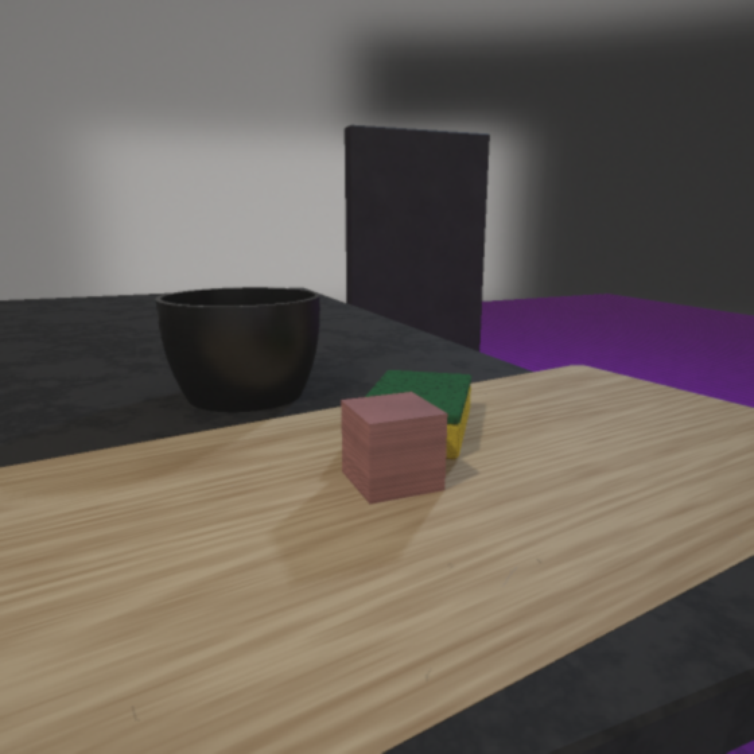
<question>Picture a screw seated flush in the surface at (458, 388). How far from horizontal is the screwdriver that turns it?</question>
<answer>89°.</answer>
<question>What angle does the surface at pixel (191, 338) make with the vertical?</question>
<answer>5°.</answer>
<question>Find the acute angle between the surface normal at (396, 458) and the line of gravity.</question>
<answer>90°.</answer>
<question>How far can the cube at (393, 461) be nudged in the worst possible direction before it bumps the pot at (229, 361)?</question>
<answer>114 mm.</answer>
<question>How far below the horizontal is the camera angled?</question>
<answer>15°.</answer>
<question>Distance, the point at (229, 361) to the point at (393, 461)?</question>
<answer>168 mm.</answer>
